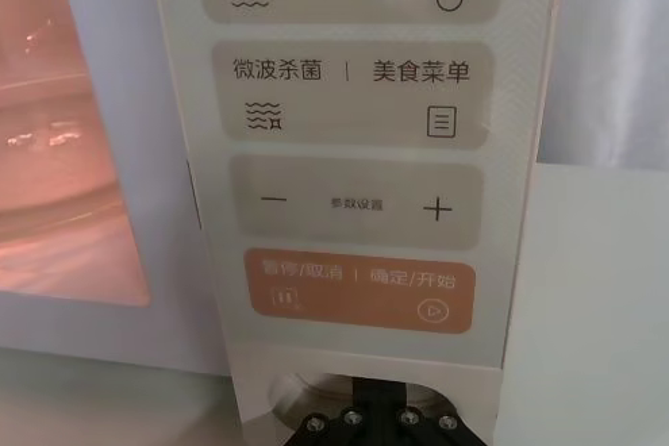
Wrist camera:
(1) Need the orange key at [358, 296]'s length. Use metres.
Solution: 0.059 m
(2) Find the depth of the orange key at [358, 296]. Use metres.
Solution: 0.138 m
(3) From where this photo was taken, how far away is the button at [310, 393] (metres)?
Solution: 0.163 m
